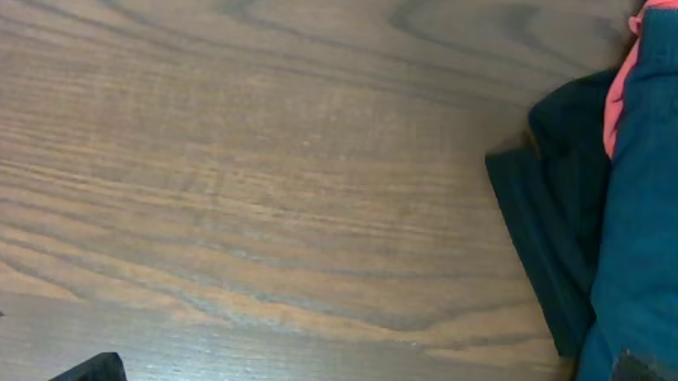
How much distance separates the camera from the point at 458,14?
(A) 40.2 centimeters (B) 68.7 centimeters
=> A
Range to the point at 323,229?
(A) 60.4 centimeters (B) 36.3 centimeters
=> B
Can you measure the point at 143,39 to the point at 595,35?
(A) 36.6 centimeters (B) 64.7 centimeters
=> A
